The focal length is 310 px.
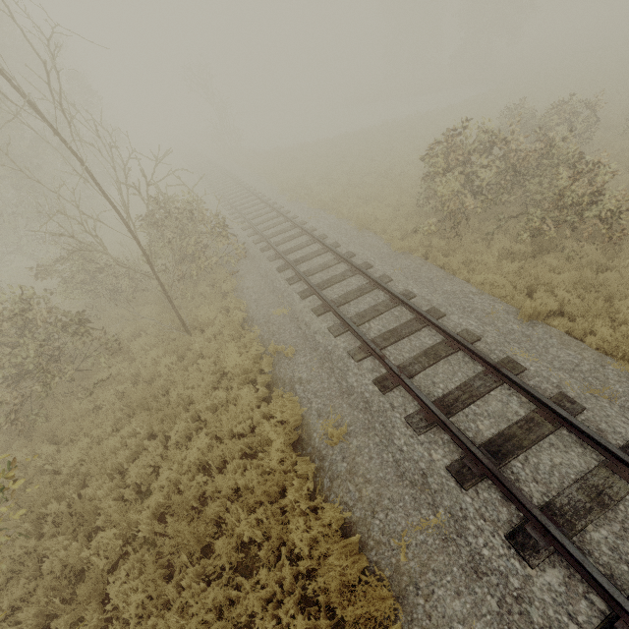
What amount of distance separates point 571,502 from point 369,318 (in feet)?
16.2

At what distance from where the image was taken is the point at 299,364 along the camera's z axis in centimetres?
761

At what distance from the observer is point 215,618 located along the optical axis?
4523 millimetres

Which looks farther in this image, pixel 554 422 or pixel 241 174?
pixel 241 174

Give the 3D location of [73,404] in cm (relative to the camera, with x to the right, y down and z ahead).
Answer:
(-629, 234, 820)

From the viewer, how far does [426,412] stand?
18.6 feet

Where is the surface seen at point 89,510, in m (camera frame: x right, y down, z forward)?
(-4.30, 3.76, 6.02)

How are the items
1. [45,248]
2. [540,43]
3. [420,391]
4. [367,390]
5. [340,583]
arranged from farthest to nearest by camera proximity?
[540,43]
[45,248]
[367,390]
[420,391]
[340,583]

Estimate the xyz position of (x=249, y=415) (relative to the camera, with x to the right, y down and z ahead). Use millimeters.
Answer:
(-1491, 2298, 7176)

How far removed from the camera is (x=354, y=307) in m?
8.58

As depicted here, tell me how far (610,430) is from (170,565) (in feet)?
24.5

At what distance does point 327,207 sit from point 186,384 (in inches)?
436

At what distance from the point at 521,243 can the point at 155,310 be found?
39.8 ft

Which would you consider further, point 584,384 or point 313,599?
point 584,384

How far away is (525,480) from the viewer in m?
4.57

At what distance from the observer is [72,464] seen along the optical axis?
6926mm

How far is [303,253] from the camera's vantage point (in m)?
11.8

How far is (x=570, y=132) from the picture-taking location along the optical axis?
9.18m

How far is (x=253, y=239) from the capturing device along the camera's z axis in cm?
1387

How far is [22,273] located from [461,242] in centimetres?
2286

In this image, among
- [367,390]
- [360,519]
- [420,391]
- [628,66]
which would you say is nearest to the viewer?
[360,519]

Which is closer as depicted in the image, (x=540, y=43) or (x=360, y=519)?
(x=360, y=519)
